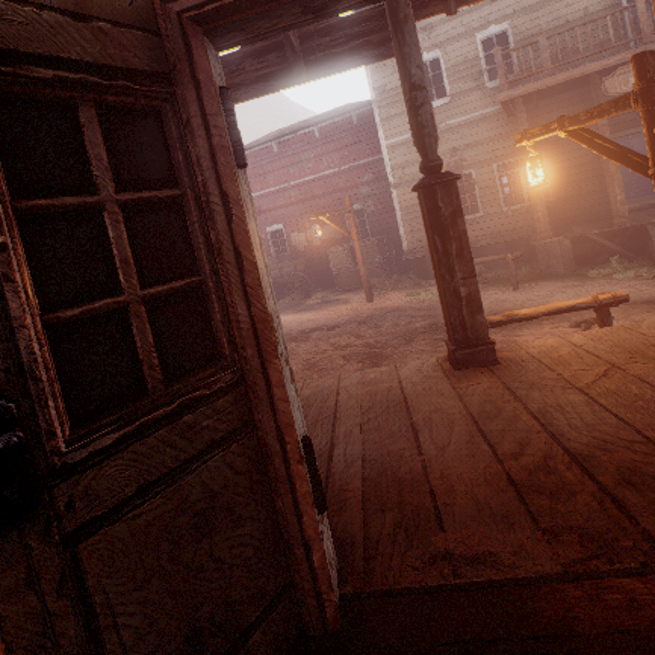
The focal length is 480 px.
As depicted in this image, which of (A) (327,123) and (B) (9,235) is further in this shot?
(A) (327,123)

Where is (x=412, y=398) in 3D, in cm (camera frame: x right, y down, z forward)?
(63, 53, 395)

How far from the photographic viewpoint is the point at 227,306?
1660mm

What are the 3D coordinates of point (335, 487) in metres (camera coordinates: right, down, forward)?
(0.02, 0.87, 2.82)

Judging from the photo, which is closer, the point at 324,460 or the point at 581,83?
the point at 324,460

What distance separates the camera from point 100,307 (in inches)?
51.3

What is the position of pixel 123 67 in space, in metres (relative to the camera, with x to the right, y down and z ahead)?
(-0.64, -0.81, 1.37)

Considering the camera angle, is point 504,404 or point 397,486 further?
point 504,404

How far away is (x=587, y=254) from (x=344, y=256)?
863 cm

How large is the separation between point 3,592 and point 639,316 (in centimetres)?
920

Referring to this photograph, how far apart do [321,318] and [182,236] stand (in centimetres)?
1276

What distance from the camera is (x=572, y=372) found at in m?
3.83

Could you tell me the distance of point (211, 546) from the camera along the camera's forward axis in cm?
156

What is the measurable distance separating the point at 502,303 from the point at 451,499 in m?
9.58

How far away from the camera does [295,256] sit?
2235 cm

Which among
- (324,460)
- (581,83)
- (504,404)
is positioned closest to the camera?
(324,460)

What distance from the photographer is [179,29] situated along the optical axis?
1474 millimetres

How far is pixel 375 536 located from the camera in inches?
93.3

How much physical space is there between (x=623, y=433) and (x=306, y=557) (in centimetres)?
196

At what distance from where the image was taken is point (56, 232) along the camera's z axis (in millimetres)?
1747

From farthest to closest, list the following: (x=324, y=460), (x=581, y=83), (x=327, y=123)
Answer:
(x=327, y=123), (x=581, y=83), (x=324, y=460)

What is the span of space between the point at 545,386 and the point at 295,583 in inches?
99.6

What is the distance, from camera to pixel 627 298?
6.30 meters
